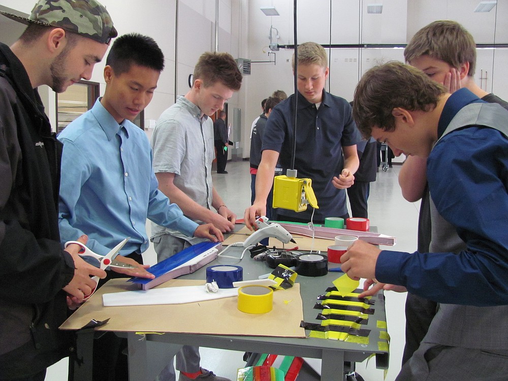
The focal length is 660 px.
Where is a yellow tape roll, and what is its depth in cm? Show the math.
Pixel: (255, 299)
Opposite edges: (238, 298), (273, 299)
Apparent size = √((273 − 238)² + (299 − 298)²) = 35 px
Physical size ≈ 9.9 cm
Distance from the camera = focal length × physical size ÷ apparent size = 660 × 9.9 ÷ 35 = 186.7 cm
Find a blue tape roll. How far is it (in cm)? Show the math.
Pixel: (224, 275)
Opposite edges: (206, 275), (243, 275)
Apparent size = 243 − 206 = 37 px
Physical size ≈ 11.5 cm
Distance from the camera = focal length × physical size ÷ apparent size = 660 × 11.5 ÷ 37 = 205.1 cm
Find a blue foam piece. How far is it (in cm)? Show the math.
Pixel: (176, 261)
Opposite edges: (129, 281), (216, 243)
Apparent size = √((216 − 129)² + (281 − 243)²) = 95 px
Physical size ≈ 32.7 cm
Distance from the camera = focal length × physical size ÷ apparent size = 660 × 32.7 ÷ 95 = 227.2 cm
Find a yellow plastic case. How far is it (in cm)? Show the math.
Pixel: (293, 193)
Opposite edges: (273, 188), (317, 200)
Apparent size = √((317 − 273)² + (200 − 188)²) = 46 px
Physical size ≈ 16.8 cm
Distance from the camera = focal length × physical size ÷ apparent size = 660 × 16.8 ÷ 46 = 241.0 cm
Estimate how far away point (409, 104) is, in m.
1.710
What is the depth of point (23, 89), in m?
1.700
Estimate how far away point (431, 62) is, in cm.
211.9
